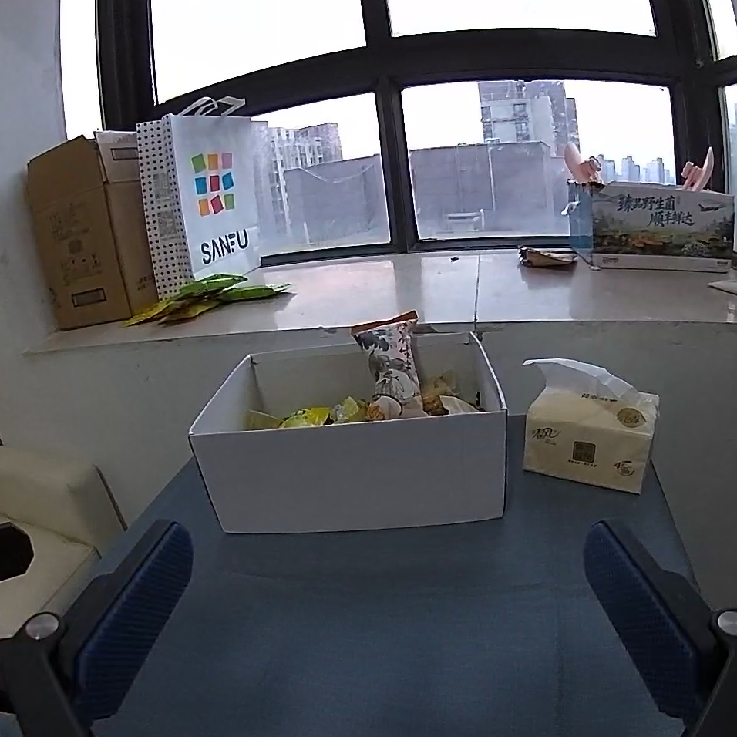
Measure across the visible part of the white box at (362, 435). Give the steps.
Actual size: about 28.2 cm
Opposite edges: (192, 451), (506, 422)
Size in the image = sqrt((506 - 192)^2 + (451 - 422)^2) = 315 px
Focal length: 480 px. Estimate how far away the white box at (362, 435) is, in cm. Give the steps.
Depth = focal length * actual size / size in the image = 480 * 28.2 / 315 = 43.0 cm
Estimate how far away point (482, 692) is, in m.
0.271
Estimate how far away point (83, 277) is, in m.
0.818
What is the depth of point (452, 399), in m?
0.491
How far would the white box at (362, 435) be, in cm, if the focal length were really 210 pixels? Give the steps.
Depth = focal length * actual size / size in the image = 210 * 28.2 / 315 = 18.8 cm
